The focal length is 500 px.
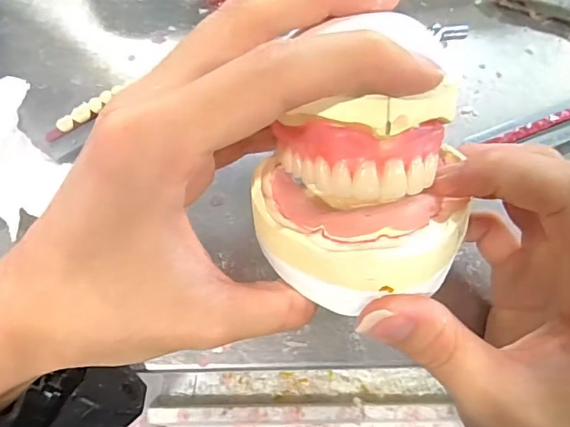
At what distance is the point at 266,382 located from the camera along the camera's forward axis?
37.8 centimetres

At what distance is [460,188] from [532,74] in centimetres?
15.8

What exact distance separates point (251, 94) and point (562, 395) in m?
0.133

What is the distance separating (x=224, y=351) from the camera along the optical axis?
0.223 m

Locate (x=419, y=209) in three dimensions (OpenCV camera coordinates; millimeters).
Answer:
(41, -1, 154)

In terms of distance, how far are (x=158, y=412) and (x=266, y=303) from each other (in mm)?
233

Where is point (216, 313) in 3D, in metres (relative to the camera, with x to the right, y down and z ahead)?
(-0.022, 0.032, 0.155)

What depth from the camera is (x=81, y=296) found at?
145 mm

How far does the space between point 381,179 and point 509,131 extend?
146 mm

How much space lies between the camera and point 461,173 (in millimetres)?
158

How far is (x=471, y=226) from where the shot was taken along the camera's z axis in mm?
219

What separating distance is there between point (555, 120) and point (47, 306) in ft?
0.808

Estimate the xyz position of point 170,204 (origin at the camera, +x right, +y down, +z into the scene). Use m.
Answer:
(-0.031, -0.002, 0.135)

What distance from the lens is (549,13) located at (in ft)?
0.956

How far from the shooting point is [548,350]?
0.531 ft

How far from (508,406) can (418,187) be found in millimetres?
76

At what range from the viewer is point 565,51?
0.939ft

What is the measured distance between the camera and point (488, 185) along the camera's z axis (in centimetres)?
15.4
